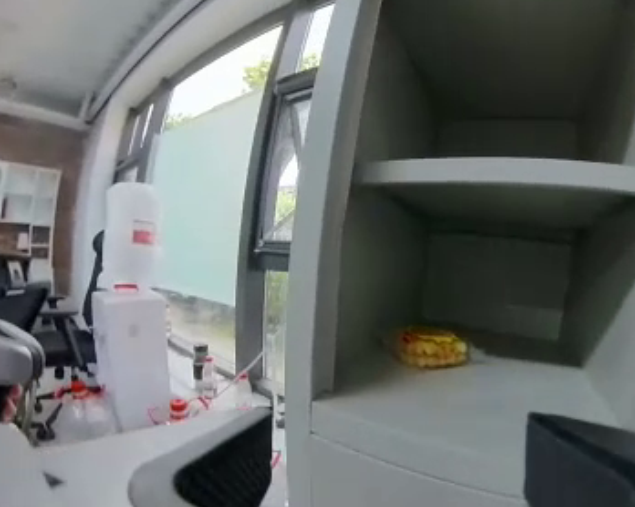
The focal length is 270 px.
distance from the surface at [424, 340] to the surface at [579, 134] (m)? Roughly 0.492 meters
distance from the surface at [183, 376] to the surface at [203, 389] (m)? Roughly 0.347 meters
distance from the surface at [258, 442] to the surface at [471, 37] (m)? Roughly 0.450 meters
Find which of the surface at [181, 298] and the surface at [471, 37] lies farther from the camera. The surface at [181, 298]
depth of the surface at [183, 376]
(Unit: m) Roughly 1.490 meters
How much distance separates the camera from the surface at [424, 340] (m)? Roughly 0.305 meters
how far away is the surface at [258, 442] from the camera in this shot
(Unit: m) Roughly 0.075 meters
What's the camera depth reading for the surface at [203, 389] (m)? Roughly 1.233 meters
